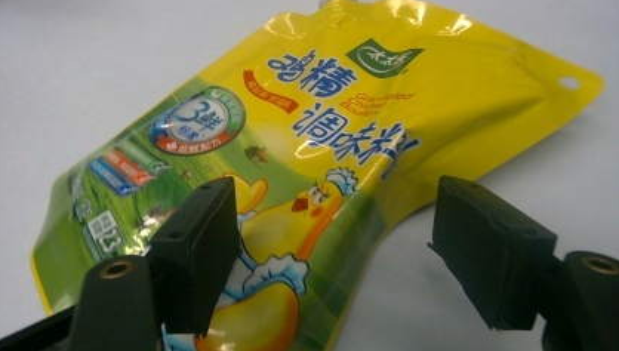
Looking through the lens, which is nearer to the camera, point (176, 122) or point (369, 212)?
point (369, 212)

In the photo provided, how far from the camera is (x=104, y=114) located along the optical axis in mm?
180

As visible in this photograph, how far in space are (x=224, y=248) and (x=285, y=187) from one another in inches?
1.58

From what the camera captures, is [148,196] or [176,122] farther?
[176,122]

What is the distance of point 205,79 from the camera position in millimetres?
162

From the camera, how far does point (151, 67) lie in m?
0.197

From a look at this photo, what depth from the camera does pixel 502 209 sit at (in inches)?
2.81

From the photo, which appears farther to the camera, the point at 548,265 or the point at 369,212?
the point at 369,212

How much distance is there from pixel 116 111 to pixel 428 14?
17.3cm

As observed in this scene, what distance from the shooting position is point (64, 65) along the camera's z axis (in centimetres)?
21.3

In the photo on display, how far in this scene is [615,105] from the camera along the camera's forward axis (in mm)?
135

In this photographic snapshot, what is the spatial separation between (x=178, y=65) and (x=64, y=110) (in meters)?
0.071

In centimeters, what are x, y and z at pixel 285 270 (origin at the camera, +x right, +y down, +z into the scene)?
(-0.7, 2.7, 9.1)

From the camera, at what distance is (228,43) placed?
197 mm

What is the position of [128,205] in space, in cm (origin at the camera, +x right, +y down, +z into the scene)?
(-6.5, 1.1, 11.5)

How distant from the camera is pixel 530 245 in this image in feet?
0.202

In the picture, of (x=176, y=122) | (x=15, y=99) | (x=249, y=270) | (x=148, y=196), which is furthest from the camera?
(x=15, y=99)

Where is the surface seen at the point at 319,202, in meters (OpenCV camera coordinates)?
(0.003, 0.008, 0.102)

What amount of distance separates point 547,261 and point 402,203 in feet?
0.169

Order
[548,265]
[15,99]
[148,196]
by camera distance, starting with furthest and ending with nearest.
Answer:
[15,99]
[148,196]
[548,265]

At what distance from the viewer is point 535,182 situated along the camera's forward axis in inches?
4.81

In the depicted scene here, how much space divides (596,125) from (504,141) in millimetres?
54

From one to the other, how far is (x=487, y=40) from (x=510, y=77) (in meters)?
0.030
